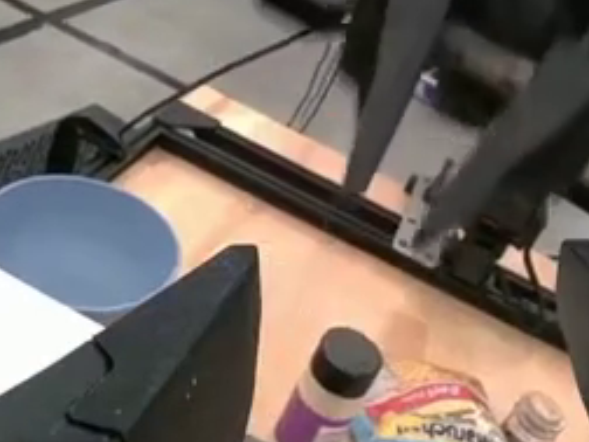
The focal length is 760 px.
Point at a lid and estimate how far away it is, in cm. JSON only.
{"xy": [344, 361], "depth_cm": 49.4}
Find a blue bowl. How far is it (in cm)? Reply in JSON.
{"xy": [71, 232], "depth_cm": 60.3}
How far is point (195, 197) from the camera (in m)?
0.775
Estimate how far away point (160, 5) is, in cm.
331.5
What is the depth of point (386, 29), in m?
0.235
